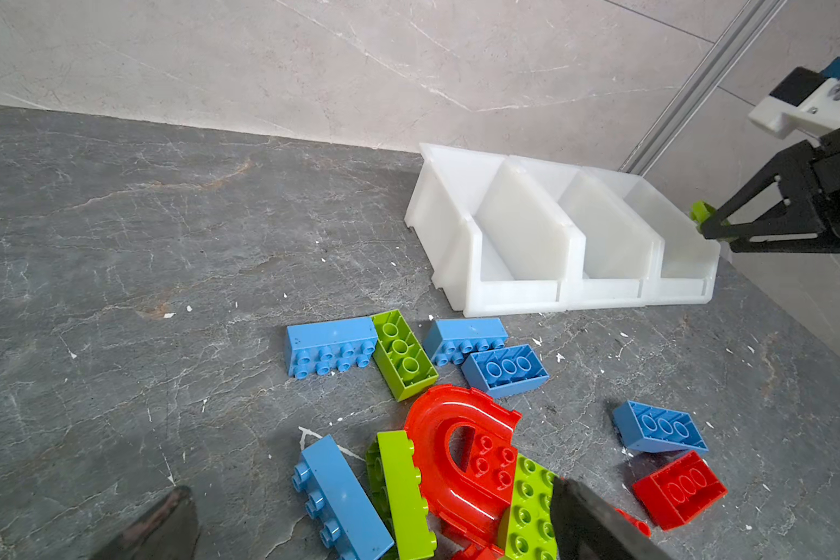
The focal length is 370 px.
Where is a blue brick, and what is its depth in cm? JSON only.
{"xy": [353, 532], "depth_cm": 18.5}
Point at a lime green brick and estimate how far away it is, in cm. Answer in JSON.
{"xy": [400, 505], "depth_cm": 19.9}
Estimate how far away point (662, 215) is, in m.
0.500
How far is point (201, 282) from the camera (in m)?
0.296
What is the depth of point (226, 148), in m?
0.424
